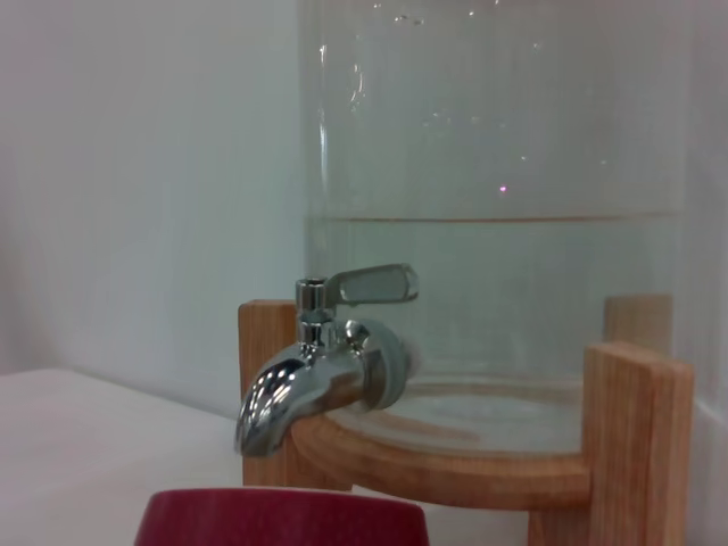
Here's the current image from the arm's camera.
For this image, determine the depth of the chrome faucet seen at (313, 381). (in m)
0.220 metres.

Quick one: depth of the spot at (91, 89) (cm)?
66.8 centimetres.

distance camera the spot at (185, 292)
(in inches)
24.4 inches.

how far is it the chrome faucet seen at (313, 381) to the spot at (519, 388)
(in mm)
70 millimetres.

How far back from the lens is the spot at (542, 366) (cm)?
23.2 centimetres.

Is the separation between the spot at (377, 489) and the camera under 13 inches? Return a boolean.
True

